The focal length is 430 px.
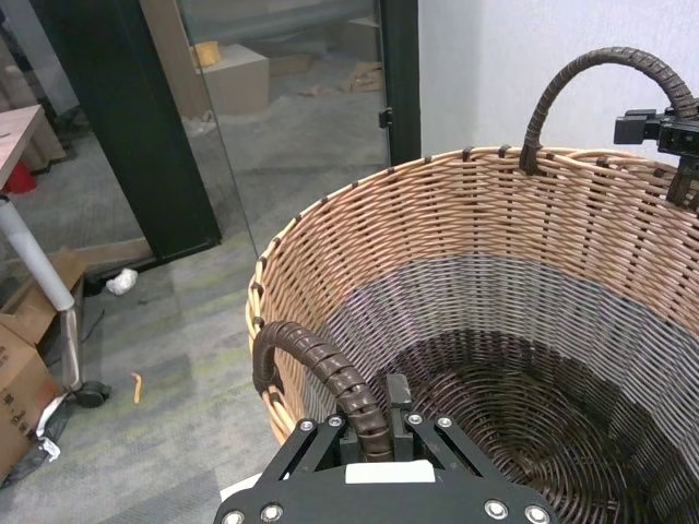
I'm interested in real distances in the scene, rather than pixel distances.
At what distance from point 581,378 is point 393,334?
192mm

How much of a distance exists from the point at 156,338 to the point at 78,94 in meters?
0.854

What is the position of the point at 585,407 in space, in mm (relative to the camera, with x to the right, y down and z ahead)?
(238, 139, 419)

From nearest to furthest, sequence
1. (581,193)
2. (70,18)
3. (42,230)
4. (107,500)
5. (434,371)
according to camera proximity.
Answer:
(581,193), (434,371), (107,500), (70,18), (42,230)

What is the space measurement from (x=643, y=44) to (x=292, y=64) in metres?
1.003

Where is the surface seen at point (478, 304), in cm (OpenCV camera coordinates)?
(14.8, 4.1, 47.2)

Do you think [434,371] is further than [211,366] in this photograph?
No

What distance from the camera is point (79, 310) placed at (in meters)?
1.477

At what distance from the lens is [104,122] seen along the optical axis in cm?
147.4

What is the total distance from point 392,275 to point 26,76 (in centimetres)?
155.8

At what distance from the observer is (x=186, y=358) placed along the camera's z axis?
139.9cm

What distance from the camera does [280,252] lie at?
38.0 centimetres

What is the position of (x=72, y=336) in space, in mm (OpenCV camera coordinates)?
(-880, 228, 1375)

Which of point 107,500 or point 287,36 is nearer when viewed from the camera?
point 107,500

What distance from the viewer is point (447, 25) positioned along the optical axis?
1591 mm

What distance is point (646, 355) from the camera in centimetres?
36.3

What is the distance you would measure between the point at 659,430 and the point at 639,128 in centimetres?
24.8

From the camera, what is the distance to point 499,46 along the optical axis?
4.658 ft

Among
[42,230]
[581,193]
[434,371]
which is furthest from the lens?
[42,230]

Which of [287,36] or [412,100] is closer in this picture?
[287,36]

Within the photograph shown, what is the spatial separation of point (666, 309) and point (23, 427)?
144.9 centimetres

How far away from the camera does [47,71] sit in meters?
1.405

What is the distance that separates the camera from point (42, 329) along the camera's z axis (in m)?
1.366
